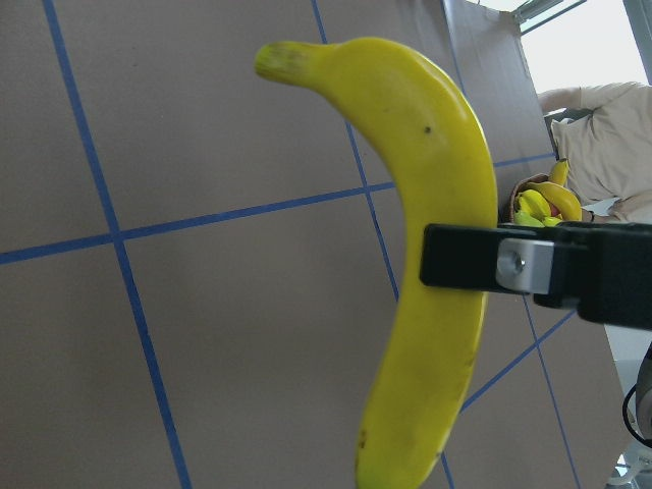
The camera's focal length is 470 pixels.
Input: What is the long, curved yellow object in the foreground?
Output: It is a banana.
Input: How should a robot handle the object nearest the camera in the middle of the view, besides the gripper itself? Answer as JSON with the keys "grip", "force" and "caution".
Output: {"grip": "hold it around the middle of its length", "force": "gentle", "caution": "avoid squeezing hard or dropping it, as it bruises easily"}
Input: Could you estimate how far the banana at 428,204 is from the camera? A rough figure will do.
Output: 18 cm
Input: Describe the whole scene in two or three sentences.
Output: A black gripper with a silver-coloured part is at the right, by a yellow banana in the foreground. Behind it is a brownish-grey surface crossed by dark blue lines, like a tiled floor. At the right edge there is a basket holding more fruit, next to some pale beige fabric.
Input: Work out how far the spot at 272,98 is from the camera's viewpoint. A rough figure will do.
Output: 65 cm
